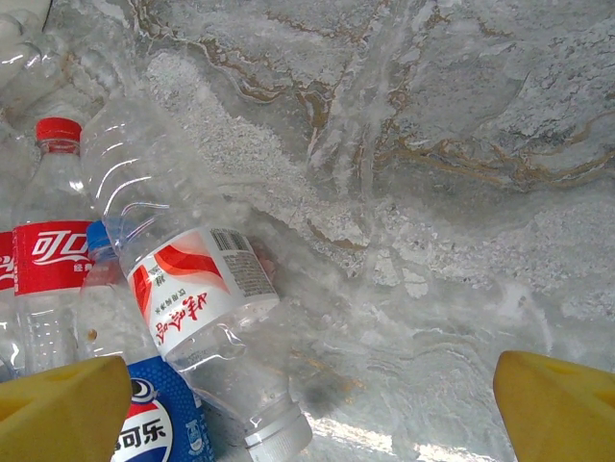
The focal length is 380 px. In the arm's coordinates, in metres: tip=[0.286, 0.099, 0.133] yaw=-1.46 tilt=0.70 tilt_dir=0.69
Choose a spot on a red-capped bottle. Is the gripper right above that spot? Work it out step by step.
Red-capped bottle: pixel (54, 211)
Where the gripper would land: (405, 322)
Gap right in the image ~ -0.232 m
Gap up in the image ~ 0.076 m
Image right, in the arm's axes = (cos(yaw), sin(yaw)) = (cos(-1.46), sin(-1.46)) = (0.111, -0.994)
Image up, in the arm's axes = (-sin(yaw), cos(yaw)) = (0.994, 0.111)
Move = gap right * image right + gap up * image up = -0.232 * (0.111, -0.994) + 0.076 * (0.994, 0.111) = (0.050, 0.239) m
Goal = tip + move = (0.286, 0.099) + (0.050, 0.239) = (0.336, 0.338) m
Length of the move = sqrt(0.050**2 + 0.239**2) = 0.244 m
Lined up (within 0.02 m)? 0.244 >= 0.02, so no
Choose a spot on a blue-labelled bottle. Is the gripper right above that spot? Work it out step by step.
Blue-labelled bottle: pixel (163, 430)
Where the gripper would land: (405, 322)
Gap right in the image ~ -0.124 m
Gap up in the image ~ -0.056 m
Image right, in the arm's axes = (cos(yaw), sin(yaw)) = (cos(-1.46), sin(-1.46)) = (0.111, -0.994)
Image up, in the arm's axes = (-sin(yaw), cos(yaw)) = (0.994, 0.111)
Move = gap right * image right + gap up * image up = -0.124 * (0.111, -0.994) + (-0.056) * (0.994, 0.111) = (-0.069, 0.117) m
Goal = tip + move = (0.286, 0.099) + (-0.069, 0.117) = (0.217, 0.216) m
Length of the move = sqrt((-0.069)**2 + 0.117**2) = 0.136 m
Lined up (within 0.02 m)? 0.136 >= 0.02, so no
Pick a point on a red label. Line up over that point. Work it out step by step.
Red label: pixel (50, 250)
Where the gripper would land: (405, 322)
Gap right in the image ~ -0.214 m
Gap up in the image ~ 0.046 m
Image right, in the arm's axes = (cos(yaw), sin(yaw)) = (cos(-1.46), sin(-1.46)) = (0.111, -0.994)
Image up, in the arm's axes = (-sin(yaw), cos(yaw)) = (0.994, 0.111)
Move = gap right * image right + gap up * image up = -0.214 * (0.111, -0.994) + 0.046 * (0.994, 0.111) = (0.022, 0.218) m
Goal = tip + move = (0.286, 0.099) + (0.022, 0.218) = (0.308, 0.317) m
Length of the move = sqrt(0.022**2 + 0.218**2) = 0.219 m
Already lined up (within 0.02 m)? 0.219 >= 0.02, so no
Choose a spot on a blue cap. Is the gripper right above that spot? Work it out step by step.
Blue cap: pixel (97, 236)
Where the gripper would land: (405, 322)
Gap right in the image ~ -0.186 m
Gap up in the image ~ 0.055 m
Image right, in the arm's axes = (cos(yaw), sin(yaw)) = (cos(-1.46), sin(-1.46)) = (0.111, -0.994)
Image up, in the arm's axes = (-sin(yaw), cos(yaw)) = (0.994, 0.111)
Move = gap right * image right + gap up * image up = -0.186 * (0.111, -0.994) + 0.055 * (0.994, 0.111) = (0.034, 0.191) m
Goal = tip + move = (0.286, 0.099) + (0.034, 0.191) = (0.320, 0.290) m
Length of the move = sqrt(0.034**2 + 0.191**2) = 0.194 m
Lined up (within 0.02 m)? 0.194 >= 0.02, so no
